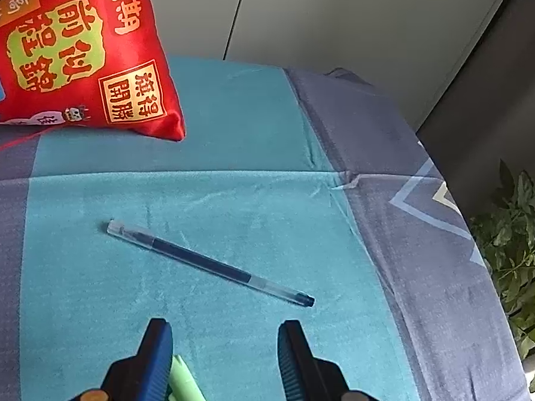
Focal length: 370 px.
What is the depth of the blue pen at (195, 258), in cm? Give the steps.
Actual size ≈ 14.5 cm
Endpoints: (108, 225), (313, 304)
Size in pixels = √((313 − 108)² + (304 − 225)²) = 220 px
Distance from the camera = focal length × actual size ÷ size in pixels = 370 × 14.5 ÷ 220 = 24.4 cm
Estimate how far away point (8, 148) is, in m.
0.247
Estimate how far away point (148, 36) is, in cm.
22.8
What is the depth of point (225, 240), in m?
0.251
